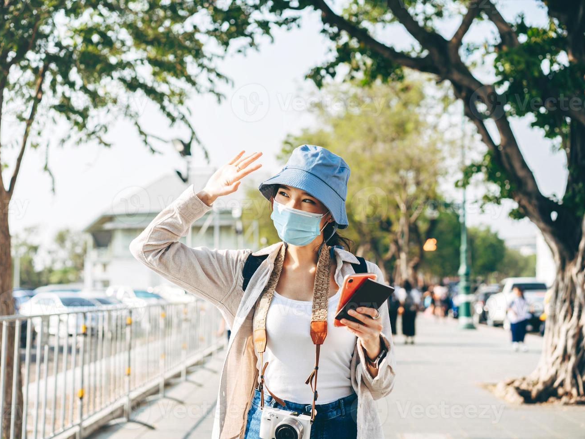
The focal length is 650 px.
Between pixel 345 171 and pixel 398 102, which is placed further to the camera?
pixel 398 102

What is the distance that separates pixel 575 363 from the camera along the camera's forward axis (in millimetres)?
8284

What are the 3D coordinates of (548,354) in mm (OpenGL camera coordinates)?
(3370, -1780, -8569)

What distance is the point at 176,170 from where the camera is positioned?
514 inches

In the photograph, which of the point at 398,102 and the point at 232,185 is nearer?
the point at 232,185

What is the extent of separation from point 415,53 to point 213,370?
641cm

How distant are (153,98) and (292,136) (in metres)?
30.4

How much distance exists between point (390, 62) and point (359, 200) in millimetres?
25031

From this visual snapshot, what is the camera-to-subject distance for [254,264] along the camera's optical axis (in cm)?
265

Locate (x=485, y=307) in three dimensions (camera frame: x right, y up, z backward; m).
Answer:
(8.08, -3.66, -27.10)

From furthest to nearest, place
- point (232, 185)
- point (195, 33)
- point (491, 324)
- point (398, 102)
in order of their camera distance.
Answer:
point (398, 102) → point (491, 324) → point (195, 33) → point (232, 185)

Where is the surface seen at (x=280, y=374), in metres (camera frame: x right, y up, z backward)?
(-0.04, -0.59, -2.45)

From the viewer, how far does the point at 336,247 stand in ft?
9.12

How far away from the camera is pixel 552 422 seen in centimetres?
724

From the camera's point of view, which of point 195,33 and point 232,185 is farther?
point 195,33

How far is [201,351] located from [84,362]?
6217 millimetres

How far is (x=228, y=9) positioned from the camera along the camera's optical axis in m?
7.39

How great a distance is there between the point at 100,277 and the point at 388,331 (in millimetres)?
60382

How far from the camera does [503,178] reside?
8.98 m

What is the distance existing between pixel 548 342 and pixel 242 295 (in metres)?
7.15

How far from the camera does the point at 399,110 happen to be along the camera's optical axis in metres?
30.9

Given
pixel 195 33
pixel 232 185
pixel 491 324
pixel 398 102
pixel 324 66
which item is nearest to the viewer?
pixel 232 185

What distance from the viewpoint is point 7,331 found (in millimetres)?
4904
